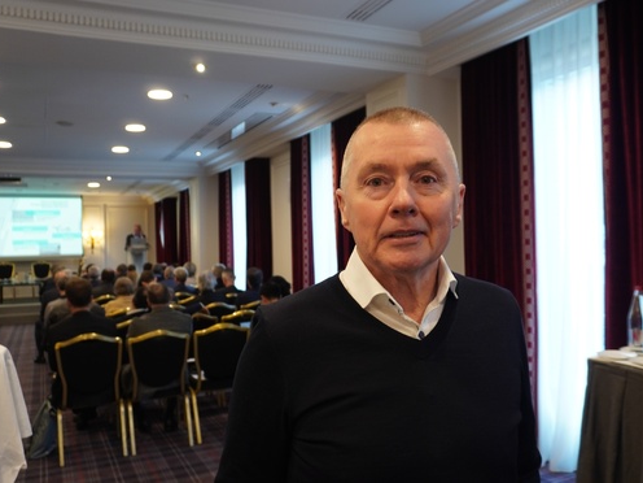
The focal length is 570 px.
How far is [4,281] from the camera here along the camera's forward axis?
47.7ft

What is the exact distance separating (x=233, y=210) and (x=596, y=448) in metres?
7.94

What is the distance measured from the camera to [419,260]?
1011 mm

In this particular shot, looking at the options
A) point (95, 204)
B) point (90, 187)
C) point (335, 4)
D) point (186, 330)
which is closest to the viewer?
point (335, 4)

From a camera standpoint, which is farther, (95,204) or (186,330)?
(95,204)

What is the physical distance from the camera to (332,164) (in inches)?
252

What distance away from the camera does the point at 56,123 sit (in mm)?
6914

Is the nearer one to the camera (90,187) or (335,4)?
(335,4)

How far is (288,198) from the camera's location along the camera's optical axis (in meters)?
8.46

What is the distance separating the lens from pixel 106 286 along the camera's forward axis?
309 inches

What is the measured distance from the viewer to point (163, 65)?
4.11m

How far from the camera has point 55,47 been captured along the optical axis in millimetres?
3681

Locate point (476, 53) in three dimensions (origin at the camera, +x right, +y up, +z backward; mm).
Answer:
(1109, 1343, -4142)

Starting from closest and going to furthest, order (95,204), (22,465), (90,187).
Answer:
(22,465) → (90,187) → (95,204)

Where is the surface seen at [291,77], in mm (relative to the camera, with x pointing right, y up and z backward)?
(-242, 1297, -4534)

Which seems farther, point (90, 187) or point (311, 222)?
point (90, 187)

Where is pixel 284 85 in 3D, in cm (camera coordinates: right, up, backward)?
(-31, 131, -481)

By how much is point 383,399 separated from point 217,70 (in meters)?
3.80

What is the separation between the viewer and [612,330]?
3.44 metres

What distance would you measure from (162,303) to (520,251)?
2.70m

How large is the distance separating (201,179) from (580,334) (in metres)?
8.06

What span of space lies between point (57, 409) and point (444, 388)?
144 inches

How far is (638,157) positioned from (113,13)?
322 cm
